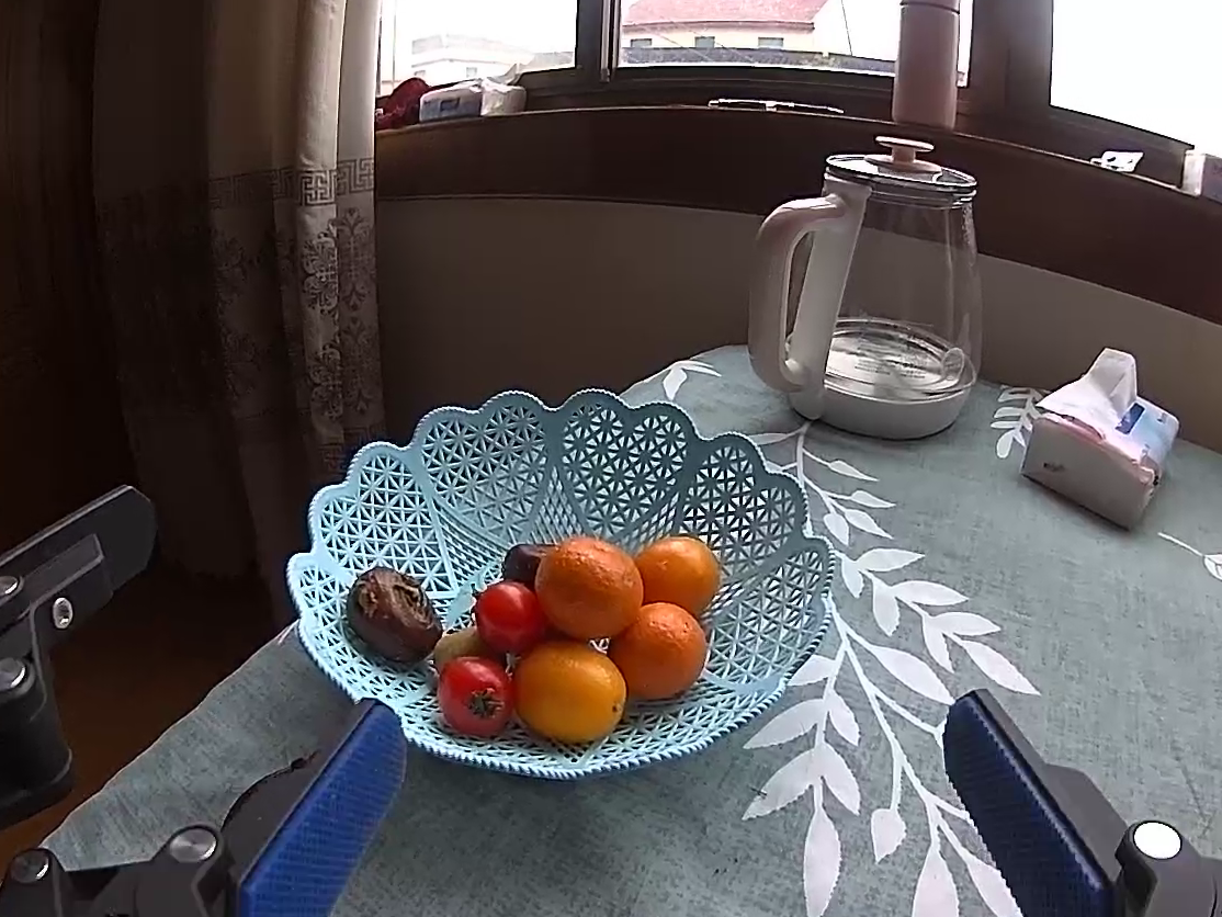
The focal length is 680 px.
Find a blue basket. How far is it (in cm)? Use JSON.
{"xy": [518, 470], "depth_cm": 34.1}
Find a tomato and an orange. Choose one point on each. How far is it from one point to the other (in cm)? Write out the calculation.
Tomato: pixel (475, 702), depth ≈ 21.7 cm
Orange: pixel (591, 588), depth ≈ 24.1 cm
Offset in the image plane ≈ 5.3 cm
Depth offset = 24.1 − 21.7 = 2.4 cm
Distance = √(offset in the image plane² + depth offset²) = √(5.3² + 2.4²) = 5.8 cm
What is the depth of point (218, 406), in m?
1.121
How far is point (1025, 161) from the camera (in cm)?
51.6
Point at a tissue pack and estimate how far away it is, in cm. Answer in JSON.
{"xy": [1097, 444], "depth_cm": 37.6}
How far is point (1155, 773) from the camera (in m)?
0.222
